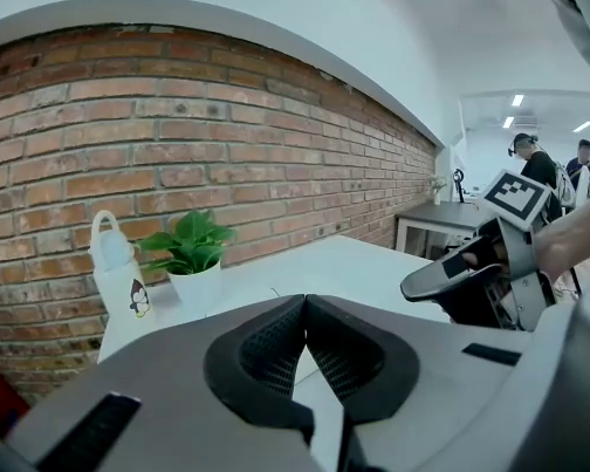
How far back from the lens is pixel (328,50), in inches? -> approx. 15.0 in
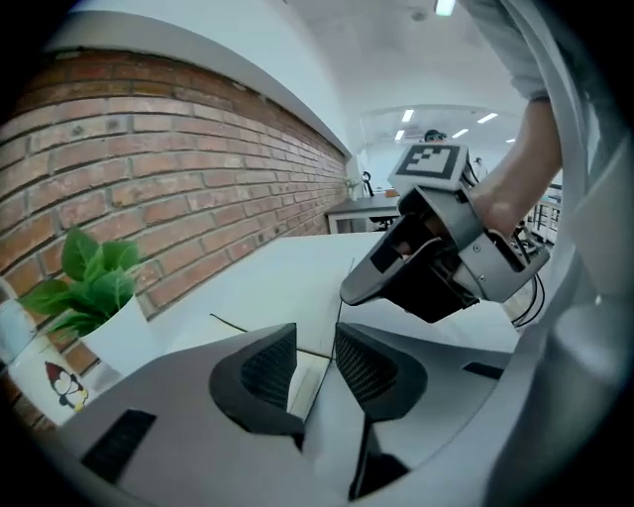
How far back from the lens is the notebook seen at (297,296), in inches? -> approx. 9.9 in
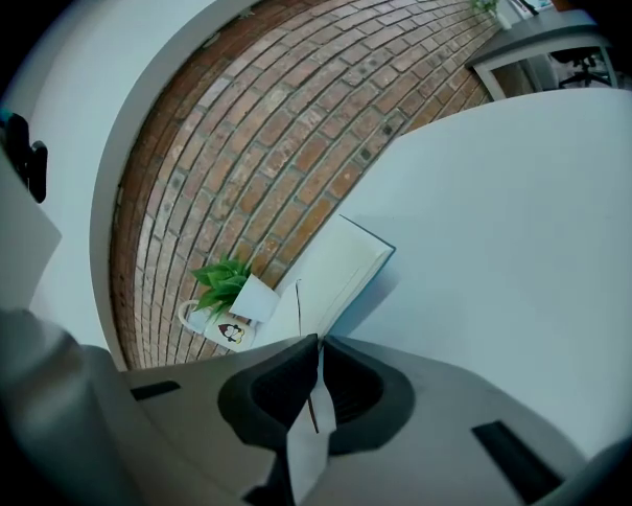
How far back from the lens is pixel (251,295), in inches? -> approx. 13.0 in
